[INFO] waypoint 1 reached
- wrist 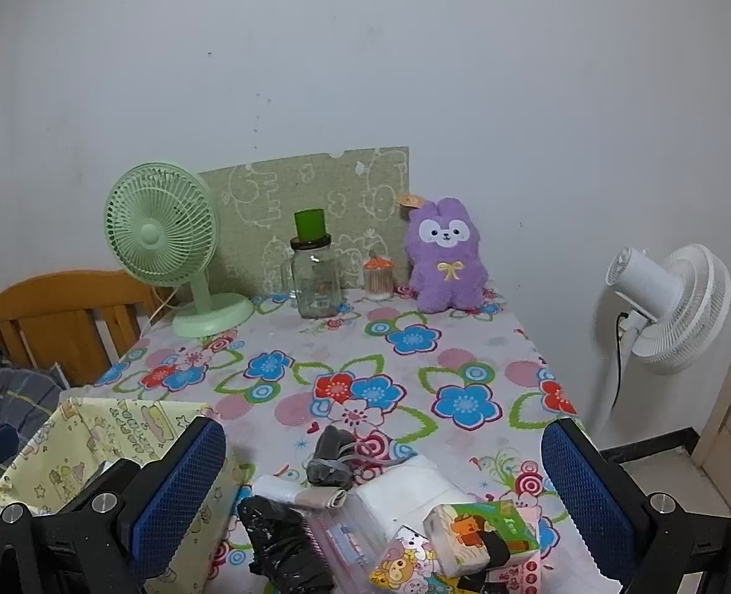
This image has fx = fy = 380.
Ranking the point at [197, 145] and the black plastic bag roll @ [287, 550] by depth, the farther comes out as the point at [197, 145].
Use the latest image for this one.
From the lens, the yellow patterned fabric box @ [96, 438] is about 323 mm away.
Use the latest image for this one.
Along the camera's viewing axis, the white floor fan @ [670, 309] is 566 mm out.
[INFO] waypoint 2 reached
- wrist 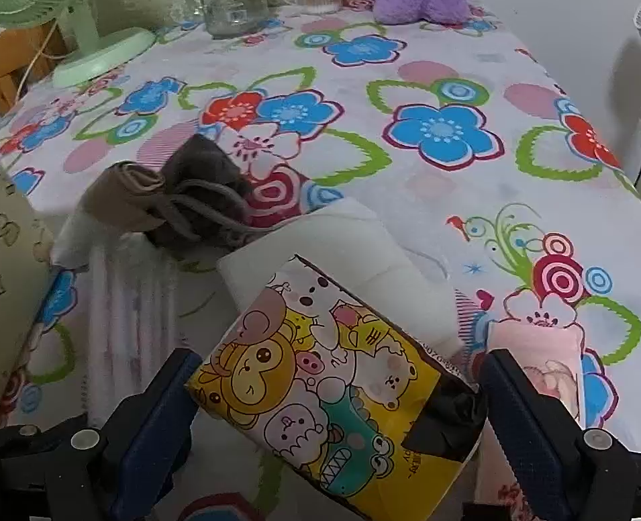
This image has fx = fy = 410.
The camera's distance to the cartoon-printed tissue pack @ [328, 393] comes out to 98 mm.
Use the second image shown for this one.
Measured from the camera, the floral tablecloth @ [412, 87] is 306 mm away.
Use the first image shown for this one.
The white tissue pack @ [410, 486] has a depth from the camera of 286 mm.
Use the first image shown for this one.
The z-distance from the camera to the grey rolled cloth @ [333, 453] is 311 mm.
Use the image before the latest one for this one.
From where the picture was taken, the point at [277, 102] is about 663 mm away.
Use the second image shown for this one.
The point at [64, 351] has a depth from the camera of 179 mm.
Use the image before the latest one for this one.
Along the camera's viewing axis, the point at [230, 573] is 234 mm out.
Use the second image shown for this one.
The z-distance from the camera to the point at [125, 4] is 537 mm.
